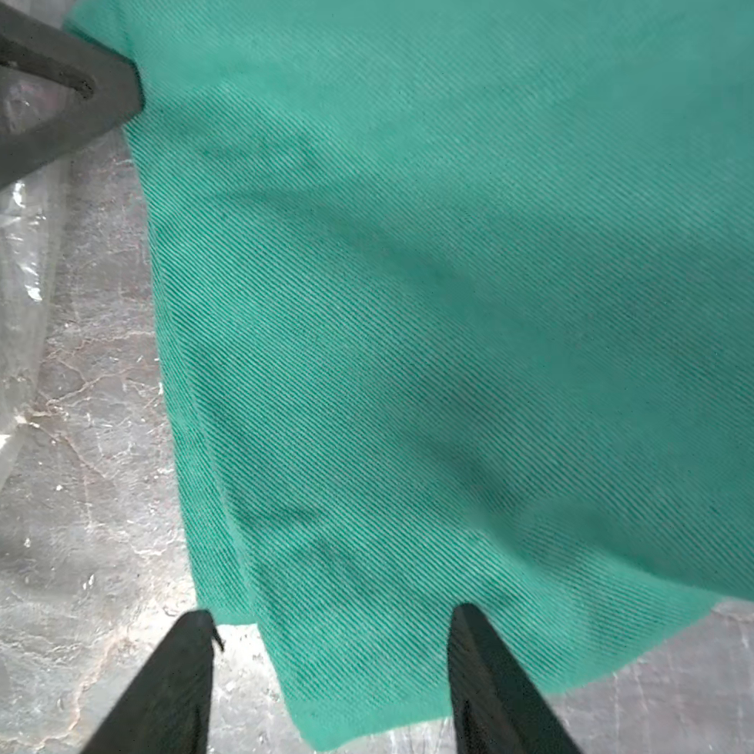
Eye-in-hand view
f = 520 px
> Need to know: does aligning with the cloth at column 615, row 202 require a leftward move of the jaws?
no
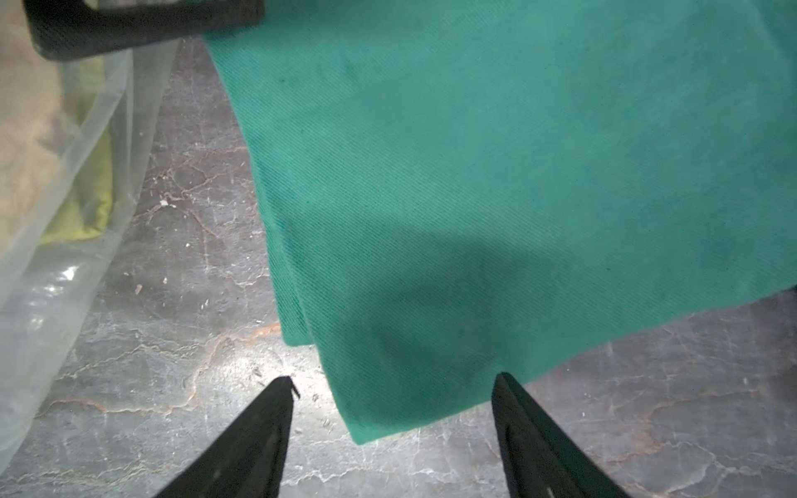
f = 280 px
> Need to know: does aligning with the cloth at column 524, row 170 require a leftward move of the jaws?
no
